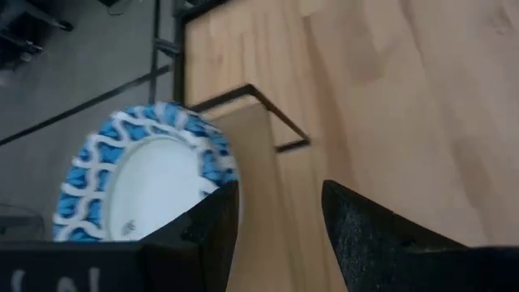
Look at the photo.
Prompt: Are the gripper and the blue-rimmed plate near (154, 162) aligned to within 0.05 m?
Response: no

Prompt: What's the forward offset of the blue-rimmed plate from the fingertips along the tool axis?
Response: 0.138 m

